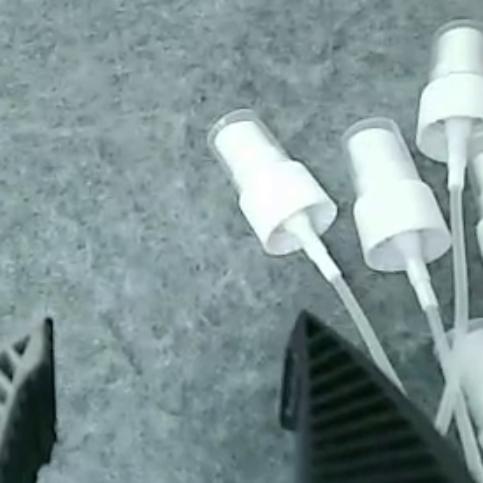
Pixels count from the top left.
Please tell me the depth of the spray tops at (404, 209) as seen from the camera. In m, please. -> 0.193 meters
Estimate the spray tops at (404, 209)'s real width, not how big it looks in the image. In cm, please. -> 1.9 centimeters
